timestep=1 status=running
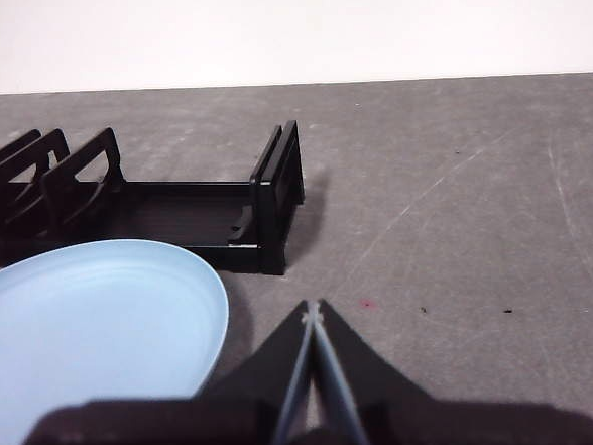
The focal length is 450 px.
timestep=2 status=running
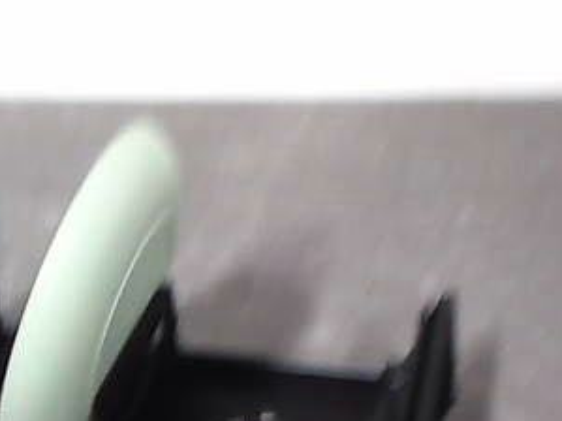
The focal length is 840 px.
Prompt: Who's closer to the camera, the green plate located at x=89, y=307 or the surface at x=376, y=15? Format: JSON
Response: {"answer": "green plate located at x=89, y=307"}

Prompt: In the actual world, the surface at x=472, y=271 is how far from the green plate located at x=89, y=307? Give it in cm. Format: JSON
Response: {"answer_cm": 31.9}

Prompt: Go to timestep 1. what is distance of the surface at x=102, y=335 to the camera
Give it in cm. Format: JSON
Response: {"answer_cm": 30.8}

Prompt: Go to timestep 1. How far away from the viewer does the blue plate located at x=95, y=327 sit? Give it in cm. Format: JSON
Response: {"answer_cm": 31.5}

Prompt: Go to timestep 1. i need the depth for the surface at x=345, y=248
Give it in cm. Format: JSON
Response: {"answer_cm": 36.4}

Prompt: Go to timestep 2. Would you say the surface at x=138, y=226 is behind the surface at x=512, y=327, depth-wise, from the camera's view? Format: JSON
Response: {"answer": false}

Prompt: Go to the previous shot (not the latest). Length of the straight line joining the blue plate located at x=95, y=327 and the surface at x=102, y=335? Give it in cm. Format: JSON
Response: {"answer_cm": 1.1}

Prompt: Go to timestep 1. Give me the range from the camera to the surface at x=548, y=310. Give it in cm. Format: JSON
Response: {"answer_cm": 28.7}

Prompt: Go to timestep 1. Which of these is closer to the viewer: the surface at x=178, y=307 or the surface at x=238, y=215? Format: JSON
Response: {"answer": "surface at x=178, y=307"}

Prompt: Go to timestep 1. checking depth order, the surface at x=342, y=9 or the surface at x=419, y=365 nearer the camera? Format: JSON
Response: {"answer": "surface at x=419, y=365"}

